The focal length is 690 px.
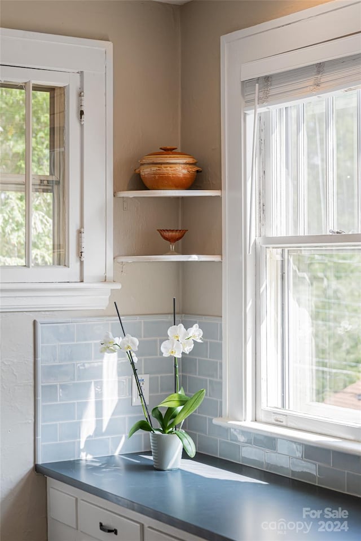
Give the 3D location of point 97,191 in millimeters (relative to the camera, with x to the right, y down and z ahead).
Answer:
(-356, -341, 2963)

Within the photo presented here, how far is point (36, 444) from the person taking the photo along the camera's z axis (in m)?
2.84

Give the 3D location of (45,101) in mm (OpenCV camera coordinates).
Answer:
(-563, -709, 2877)

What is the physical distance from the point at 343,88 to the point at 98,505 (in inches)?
68.8

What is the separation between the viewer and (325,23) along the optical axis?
2.43m

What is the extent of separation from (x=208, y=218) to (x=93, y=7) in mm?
1038

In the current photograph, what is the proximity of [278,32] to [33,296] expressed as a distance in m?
1.42

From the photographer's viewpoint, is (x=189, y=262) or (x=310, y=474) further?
(x=189, y=262)

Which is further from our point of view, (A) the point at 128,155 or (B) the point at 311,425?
(A) the point at 128,155

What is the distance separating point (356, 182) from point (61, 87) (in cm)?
131

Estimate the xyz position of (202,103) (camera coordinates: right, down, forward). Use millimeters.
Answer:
(99, -746, 3068)

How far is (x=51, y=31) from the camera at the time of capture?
2.87 meters

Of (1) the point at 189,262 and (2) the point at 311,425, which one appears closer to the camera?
(2) the point at 311,425

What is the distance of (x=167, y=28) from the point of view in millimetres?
3176

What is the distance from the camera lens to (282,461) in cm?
265

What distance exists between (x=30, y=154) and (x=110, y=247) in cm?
51

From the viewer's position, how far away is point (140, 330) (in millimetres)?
3096

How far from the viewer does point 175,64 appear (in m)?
3.21

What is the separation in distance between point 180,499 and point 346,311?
2.90 ft

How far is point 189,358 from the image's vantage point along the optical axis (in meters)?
3.15

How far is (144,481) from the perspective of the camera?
2.59 m
